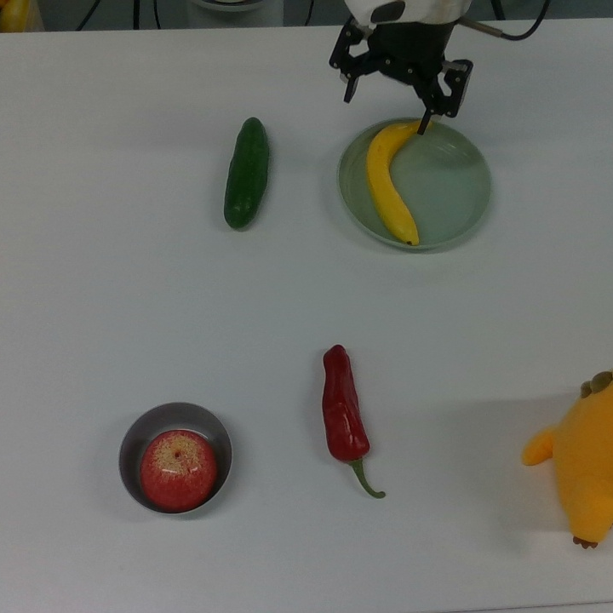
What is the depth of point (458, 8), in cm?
71.0
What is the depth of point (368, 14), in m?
0.69
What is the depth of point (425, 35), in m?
0.74
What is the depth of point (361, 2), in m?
0.69
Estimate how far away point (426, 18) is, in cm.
71.1
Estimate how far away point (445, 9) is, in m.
0.70
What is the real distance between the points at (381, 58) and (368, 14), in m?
0.11
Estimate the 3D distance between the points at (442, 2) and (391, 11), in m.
0.05
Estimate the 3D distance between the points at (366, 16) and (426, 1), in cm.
5.7
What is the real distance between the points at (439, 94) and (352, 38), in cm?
11.5
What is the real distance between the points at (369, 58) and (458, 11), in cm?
14.0
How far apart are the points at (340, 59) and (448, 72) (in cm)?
12.0
